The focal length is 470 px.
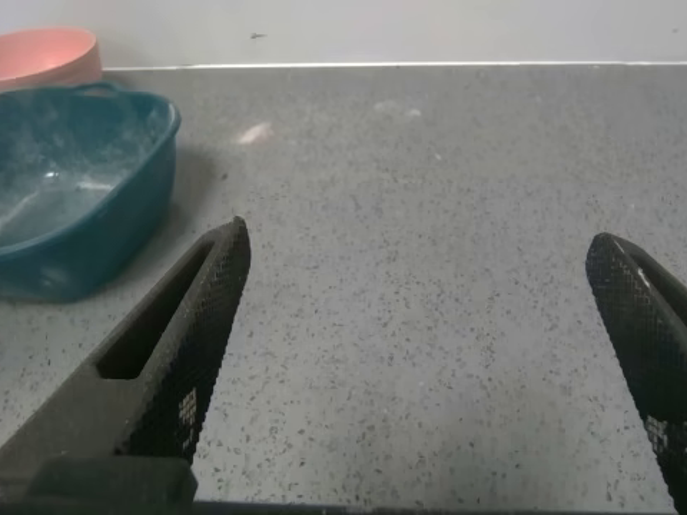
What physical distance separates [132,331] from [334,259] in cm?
27.5

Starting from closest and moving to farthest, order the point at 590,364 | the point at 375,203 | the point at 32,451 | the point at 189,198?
the point at 32,451, the point at 590,364, the point at 375,203, the point at 189,198

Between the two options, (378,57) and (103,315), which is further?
(378,57)

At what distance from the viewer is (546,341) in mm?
289

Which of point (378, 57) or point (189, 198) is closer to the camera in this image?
point (189, 198)

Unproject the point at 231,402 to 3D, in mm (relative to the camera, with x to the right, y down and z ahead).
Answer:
(-66, 86, 281)

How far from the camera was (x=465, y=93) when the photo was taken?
21.36 inches

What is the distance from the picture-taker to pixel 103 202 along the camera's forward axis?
0.316 metres

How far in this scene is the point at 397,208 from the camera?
399 mm

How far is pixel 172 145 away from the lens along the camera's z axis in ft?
1.252

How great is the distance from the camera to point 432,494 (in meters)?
0.231

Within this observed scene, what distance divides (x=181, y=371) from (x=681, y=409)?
0.297 ft

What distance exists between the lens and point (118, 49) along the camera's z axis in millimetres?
642

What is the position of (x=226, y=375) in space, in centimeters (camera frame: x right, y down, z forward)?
(-7.2, 7.4, 29.5)

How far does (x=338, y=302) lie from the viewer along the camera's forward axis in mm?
330

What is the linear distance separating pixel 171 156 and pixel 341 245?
0.502 ft

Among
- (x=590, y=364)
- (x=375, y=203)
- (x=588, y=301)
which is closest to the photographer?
(x=590, y=364)

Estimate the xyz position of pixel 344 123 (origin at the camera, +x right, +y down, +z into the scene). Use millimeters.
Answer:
(2, -146, 512)

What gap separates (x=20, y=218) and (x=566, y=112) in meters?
0.546

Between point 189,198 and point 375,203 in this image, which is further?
point 189,198

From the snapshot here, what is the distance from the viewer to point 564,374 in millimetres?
271

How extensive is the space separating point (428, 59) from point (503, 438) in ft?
1.663

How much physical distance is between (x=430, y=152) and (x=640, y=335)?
1.267 ft
